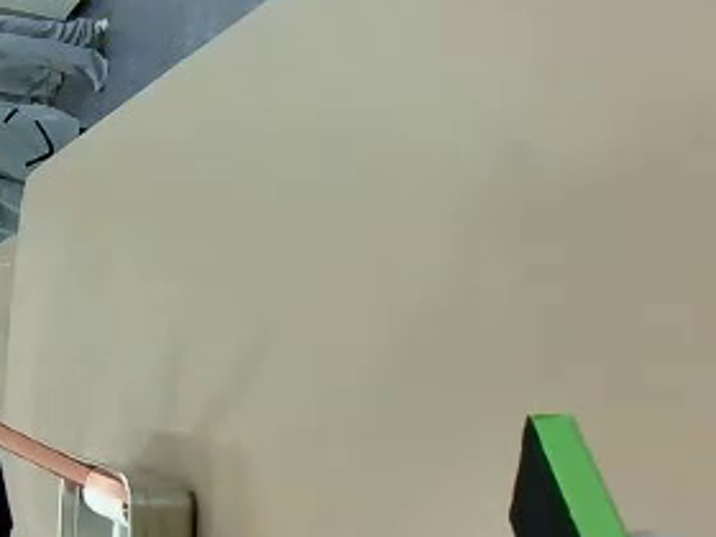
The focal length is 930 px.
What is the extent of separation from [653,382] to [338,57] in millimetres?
313

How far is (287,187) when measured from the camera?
612mm

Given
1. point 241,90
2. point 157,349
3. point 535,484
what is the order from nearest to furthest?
point 535,484 → point 241,90 → point 157,349

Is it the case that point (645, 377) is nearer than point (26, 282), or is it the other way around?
point (645, 377)

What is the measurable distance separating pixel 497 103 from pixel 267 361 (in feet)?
0.830

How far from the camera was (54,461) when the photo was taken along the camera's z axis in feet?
2.263

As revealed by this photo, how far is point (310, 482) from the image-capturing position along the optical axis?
548 mm

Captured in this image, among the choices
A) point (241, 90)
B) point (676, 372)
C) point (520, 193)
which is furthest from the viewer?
point (241, 90)

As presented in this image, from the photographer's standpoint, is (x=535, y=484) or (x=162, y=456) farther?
(x=162, y=456)

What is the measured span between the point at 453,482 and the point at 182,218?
15.59 inches

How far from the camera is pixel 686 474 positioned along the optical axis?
0.332 meters

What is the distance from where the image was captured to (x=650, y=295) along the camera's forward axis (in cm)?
35.8

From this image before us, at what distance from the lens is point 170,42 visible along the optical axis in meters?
3.297

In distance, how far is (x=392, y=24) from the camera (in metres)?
0.529

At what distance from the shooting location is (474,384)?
440 millimetres

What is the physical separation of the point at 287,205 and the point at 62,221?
0.551 meters

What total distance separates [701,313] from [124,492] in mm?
476

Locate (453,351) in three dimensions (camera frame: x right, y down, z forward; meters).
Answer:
(0.047, 0.041, 0.454)

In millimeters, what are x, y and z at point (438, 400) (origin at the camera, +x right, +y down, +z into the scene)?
(41, 66, 460)

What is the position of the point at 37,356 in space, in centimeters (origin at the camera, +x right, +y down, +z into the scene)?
(-39.8, 11.4, 111.0)

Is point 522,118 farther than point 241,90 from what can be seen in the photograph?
No

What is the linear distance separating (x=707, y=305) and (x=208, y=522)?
43.5 centimetres

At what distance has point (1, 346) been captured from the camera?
207.6 cm
